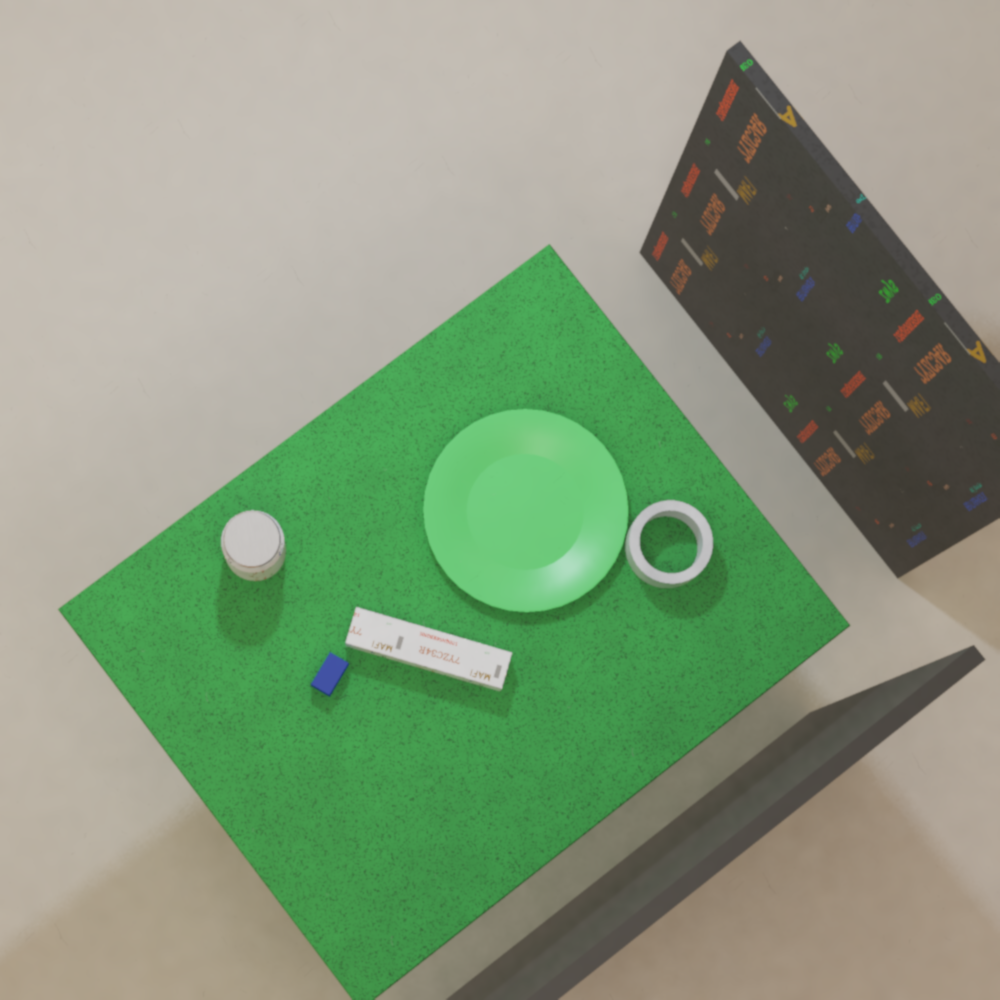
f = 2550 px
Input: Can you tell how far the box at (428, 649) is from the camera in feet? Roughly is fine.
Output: Approximately 10 feet.
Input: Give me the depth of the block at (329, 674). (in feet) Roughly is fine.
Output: Around 10 feet.
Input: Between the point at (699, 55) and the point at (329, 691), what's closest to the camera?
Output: The closer one is the point at (329, 691).
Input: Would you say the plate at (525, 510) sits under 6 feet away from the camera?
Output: No.
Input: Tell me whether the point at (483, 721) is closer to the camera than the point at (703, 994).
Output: Yes.
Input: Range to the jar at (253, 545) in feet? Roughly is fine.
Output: Maybe 10 feet.
